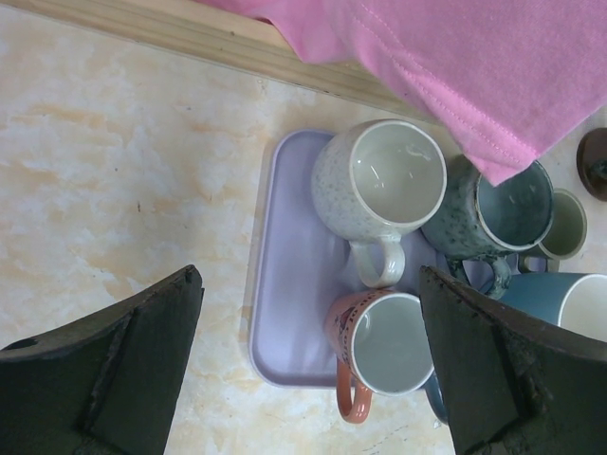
Please say distance from gripper finger tip until the pale speckled cup at x=379, y=181. Answer in meters. Leave out the unit. Answer: 0.198
For alignment with the pink cloth at x=455, y=57, what lateral step should the arm take? Answer in meters. Leave out the unit. Use signs: + is left. Answer: -0.051
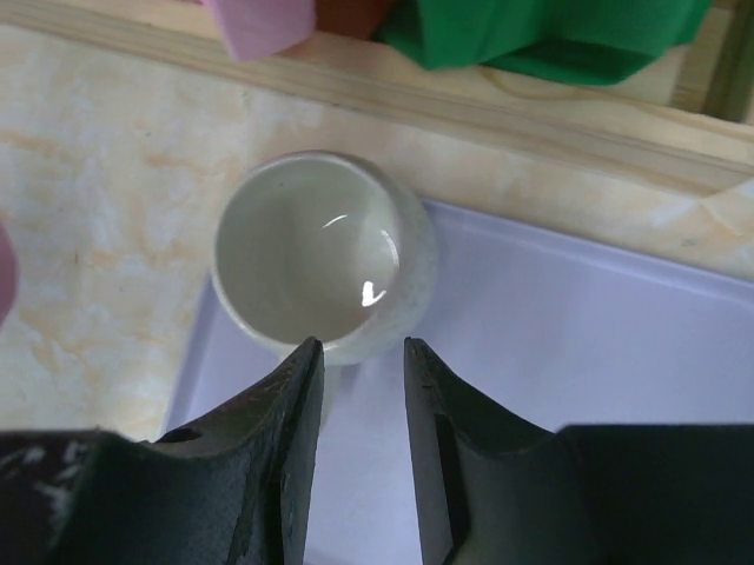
Please say distance from gripper finger tip until the pale speckled cup. Answer in meters. Leave out the unit. Answer: 0.085
For alignment with the lavender tray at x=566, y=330, what lateral step should the arm take? Answer in meters. Leave out the unit. Use signs: + is left. Answer: -0.102
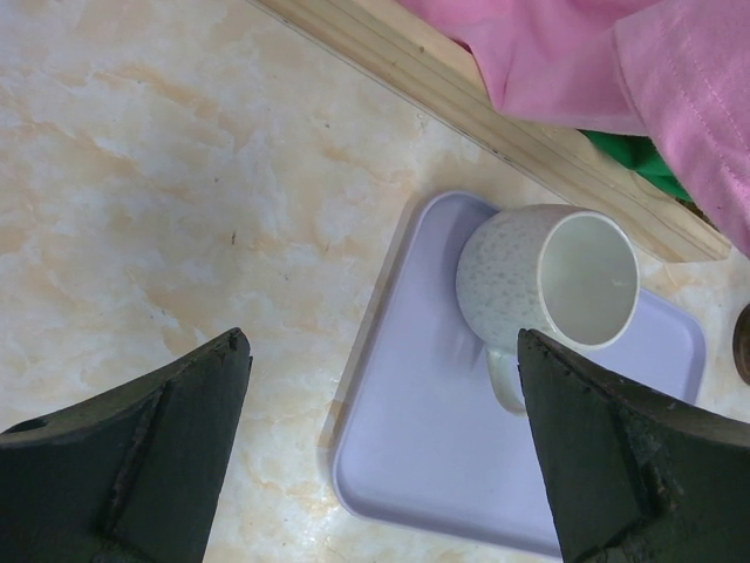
Please say distance from gripper finger tip until the lavender tray at x=434, y=458. Answer in meters. Leave out the unit. Answer: 0.191
